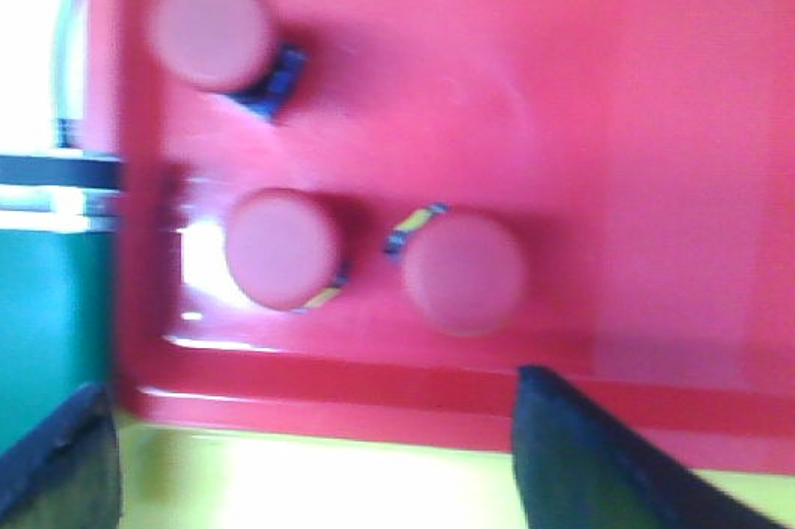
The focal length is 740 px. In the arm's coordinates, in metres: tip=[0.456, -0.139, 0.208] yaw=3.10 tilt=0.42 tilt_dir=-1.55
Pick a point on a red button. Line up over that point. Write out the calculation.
Red button: at (213, 23)
Spot straight below the gripper: (335, 337)
Offset right in the picture ≈ -0.034 m
Offset up in the picture ≈ 0.102 m
Picture right, in the arm's axes = (cos(yaw), sin(yaw)) = (cos(3.10), sin(3.10)) = (-0.999, 0.042)
Picture up, in the arm's axes = (-sin(yaw), cos(yaw)) = (-0.042, -0.999)
Move = offset right * picture right + offset up * picture up = -0.034 * (-0.999, 0.042) + 0.102 * (-0.042, -0.999) = (0.030, -0.103) m
Target = tip + move = (0.456, -0.139) + (0.030, -0.103) = (0.486, -0.242) m
Distance to move = sqrt(0.030^2 + (-0.103)^2) = 0.107 m
Lined up to begin with (within 0.02 m)? 0.107 >= 0.02, so no
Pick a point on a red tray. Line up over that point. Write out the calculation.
Red tray: at (561, 61)
Spot straight below the gripper: (335, 337)
Offset right in the picture ≈ 0.092 m
Offset up in the picture ≈ 0.108 m
Picture right, in the arm's axes = (cos(yaw), sin(yaw)) = (cos(3.10), sin(3.10)) = (-0.999, 0.042)
Picture up, in the arm's axes = (-sin(yaw), cos(yaw)) = (-0.042, -0.999)
Move = offset right * picture right + offset up * picture up = 0.092 * (-0.999, 0.042) + 0.108 * (-0.042, -0.999) = (-0.096, -0.104) m
Target = tip + move = (0.456, -0.139) + (-0.096, -0.104) = (0.360, -0.243) m
Distance to move = sqrt((-0.096)^2 + (-0.104)^2) = 0.142 m
Lined up to begin with (within 0.02 m)? 0.142 >= 0.02, so no
